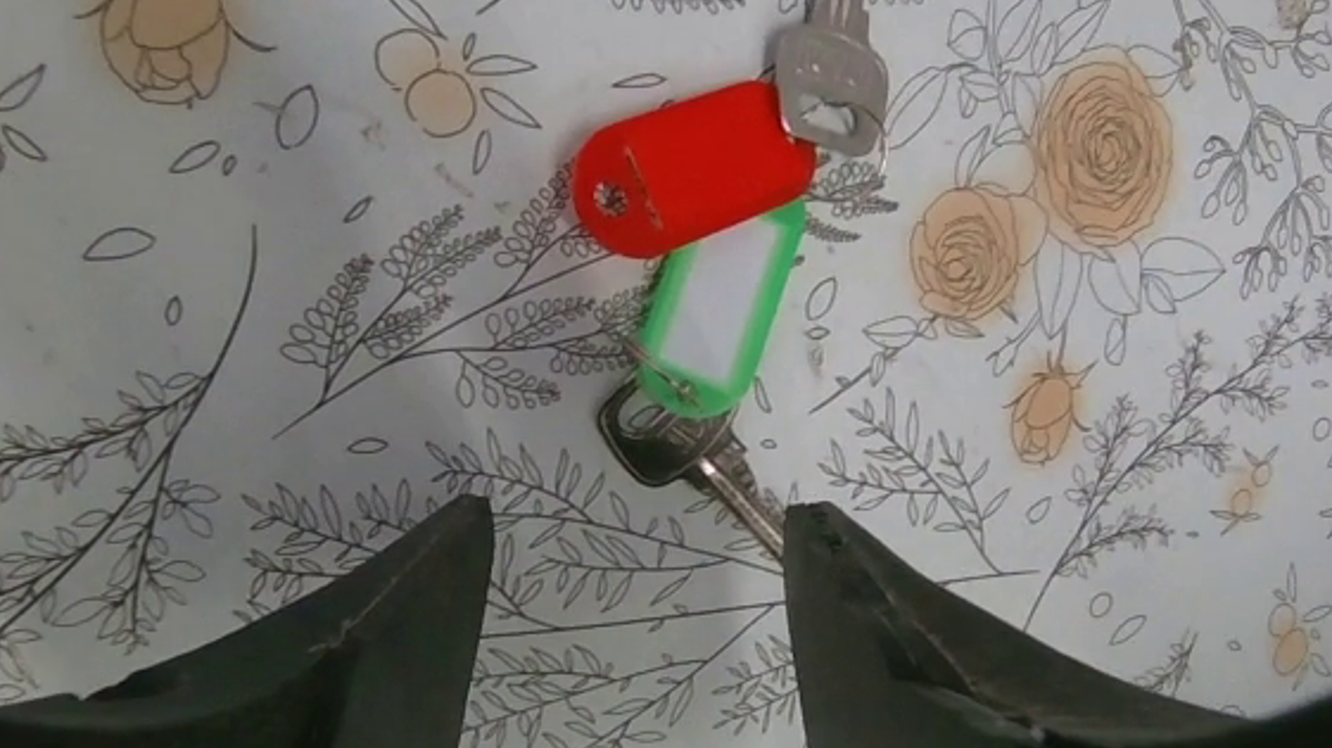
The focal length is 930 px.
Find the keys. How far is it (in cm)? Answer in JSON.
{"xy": [696, 167], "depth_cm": 15.0}
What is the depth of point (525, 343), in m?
0.151
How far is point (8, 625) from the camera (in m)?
0.129
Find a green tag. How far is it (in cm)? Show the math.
Position in the image: (720, 314)
Edges: (675, 415), (740, 226)
Apparent size = √((740 - 675)² + (415 - 226)²) = 200 px
Physical size ≈ 3.4 cm
Depth = focal length × physical size / apparent size = 930 × 3.4 / 200 = 15.8 cm
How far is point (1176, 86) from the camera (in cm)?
19.7
